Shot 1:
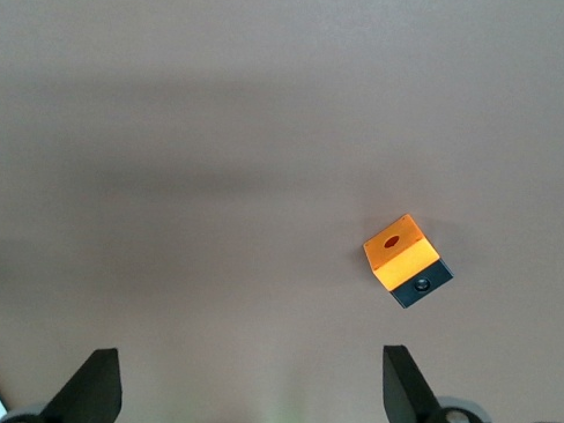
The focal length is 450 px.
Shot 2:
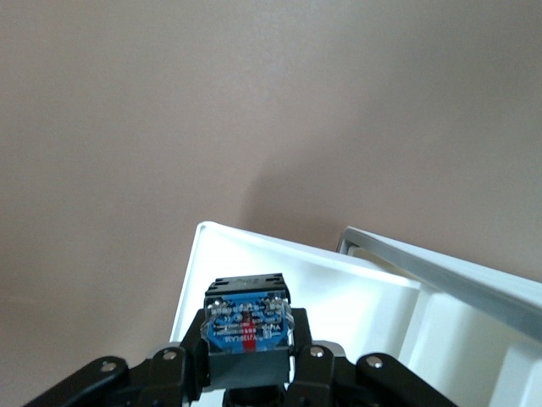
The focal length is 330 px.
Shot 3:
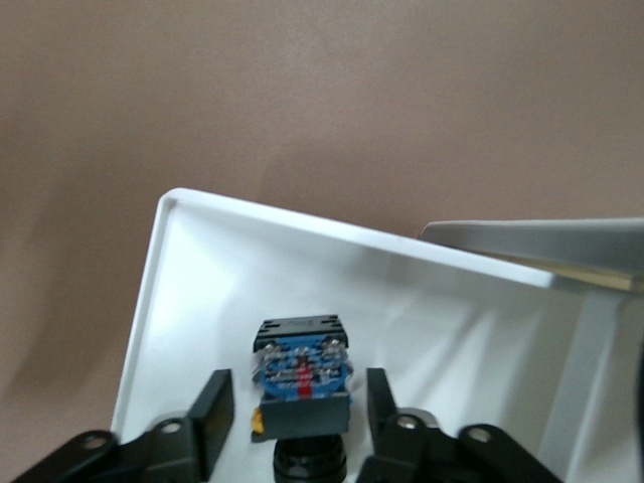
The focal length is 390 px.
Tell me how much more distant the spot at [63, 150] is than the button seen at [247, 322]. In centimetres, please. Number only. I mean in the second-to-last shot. 18.0
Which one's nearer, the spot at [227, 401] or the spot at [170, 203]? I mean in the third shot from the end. spot at [170, 203]
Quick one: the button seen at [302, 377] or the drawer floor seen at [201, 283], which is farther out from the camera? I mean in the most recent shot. drawer floor
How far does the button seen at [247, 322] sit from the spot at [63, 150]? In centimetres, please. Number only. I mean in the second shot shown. 27.8
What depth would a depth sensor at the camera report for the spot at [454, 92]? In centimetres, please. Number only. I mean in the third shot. 24.8
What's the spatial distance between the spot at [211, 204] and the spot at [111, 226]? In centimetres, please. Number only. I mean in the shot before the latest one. 9.9
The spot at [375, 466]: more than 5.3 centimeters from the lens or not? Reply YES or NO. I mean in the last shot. YES
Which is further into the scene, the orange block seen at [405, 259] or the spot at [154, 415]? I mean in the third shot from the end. spot at [154, 415]
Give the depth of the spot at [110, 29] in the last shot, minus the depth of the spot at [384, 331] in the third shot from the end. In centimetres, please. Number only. -40.0
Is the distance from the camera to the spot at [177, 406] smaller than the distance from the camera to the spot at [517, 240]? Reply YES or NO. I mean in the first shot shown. NO
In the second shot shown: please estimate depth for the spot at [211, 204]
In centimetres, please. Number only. 32.3
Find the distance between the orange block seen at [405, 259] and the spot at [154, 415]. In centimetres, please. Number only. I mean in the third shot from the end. 46.0
